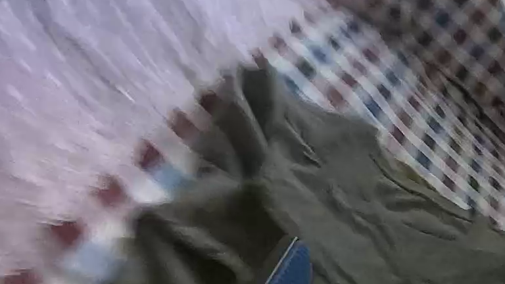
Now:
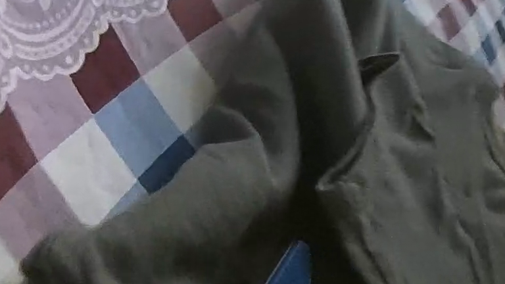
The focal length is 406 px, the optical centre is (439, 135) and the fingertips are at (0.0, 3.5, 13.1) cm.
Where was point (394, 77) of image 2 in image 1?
[288, 137]
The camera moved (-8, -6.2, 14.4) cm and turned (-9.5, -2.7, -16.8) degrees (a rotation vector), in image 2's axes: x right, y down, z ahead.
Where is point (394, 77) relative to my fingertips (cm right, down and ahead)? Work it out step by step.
In image 1: (288, 137)
Lens distortion: too large to triangulate
Depth ≈ 18.6 cm
Right of the camera = (x - centre x) * depth / focal length = (394 - 439) * 18.6 / 406 = -2.1 cm
Down from the camera = (y - centre y) * depth / focal length = (77 - 135) * 18.6 / 406 = -2.7 cm
Offset = (right, down, depth) - fingertips = (-2.1, -2.7, 18.6) - (0.0, 3.5, 13.1) = (-2.1, -6.2, 5.5) cm
Between the fingers? no
